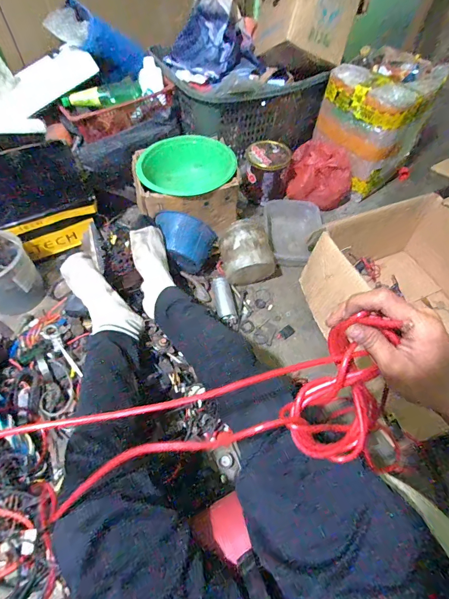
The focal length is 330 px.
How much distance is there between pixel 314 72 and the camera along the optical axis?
3.318 feet

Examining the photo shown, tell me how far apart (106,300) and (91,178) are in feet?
1.390

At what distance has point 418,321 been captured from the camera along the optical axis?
27.1 cm

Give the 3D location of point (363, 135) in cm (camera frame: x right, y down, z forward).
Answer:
(42.8, -50.4, 101.4)

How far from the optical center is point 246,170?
107.8 centimetres

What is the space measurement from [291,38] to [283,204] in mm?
463

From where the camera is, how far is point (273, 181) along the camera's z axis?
3.625 feet

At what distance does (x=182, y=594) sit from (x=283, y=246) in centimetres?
85.9

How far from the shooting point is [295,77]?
1041 mm

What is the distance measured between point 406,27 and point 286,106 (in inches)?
24.79

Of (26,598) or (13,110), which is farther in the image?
(13,110)

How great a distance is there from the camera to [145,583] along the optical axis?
365 mm

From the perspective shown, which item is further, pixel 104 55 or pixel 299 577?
pixel 104 55

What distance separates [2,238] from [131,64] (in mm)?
610

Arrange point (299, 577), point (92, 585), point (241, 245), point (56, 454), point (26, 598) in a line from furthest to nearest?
point (241, 245)
point (56, 454)
point (26, 598)
point (299, 577)
point (92, 585)

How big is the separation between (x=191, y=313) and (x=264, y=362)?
0.221m

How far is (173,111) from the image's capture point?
1022 millimetres

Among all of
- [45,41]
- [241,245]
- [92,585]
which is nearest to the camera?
[92,585]

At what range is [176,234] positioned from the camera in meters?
0.852

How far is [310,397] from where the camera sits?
0.340m

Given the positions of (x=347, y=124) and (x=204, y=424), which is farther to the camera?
(x=347, y=124)

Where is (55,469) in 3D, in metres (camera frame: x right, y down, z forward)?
(-0.354, 0.356, 0.691)

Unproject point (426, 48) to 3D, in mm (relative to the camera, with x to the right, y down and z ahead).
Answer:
(765, -950, 1248)
